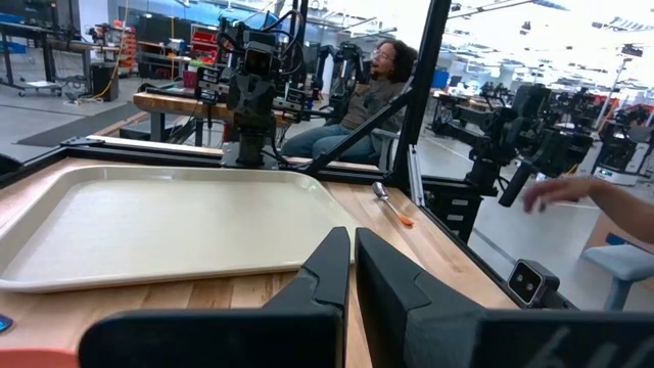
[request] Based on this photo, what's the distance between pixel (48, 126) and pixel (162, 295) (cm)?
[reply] 411.9 cm
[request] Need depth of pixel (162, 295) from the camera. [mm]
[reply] 343 mm
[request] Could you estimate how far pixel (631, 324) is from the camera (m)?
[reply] 0.036 m
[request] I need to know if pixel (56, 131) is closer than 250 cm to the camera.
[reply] No
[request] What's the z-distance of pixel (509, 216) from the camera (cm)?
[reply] 324.4 cm
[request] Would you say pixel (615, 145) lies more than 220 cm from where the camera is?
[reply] Yes
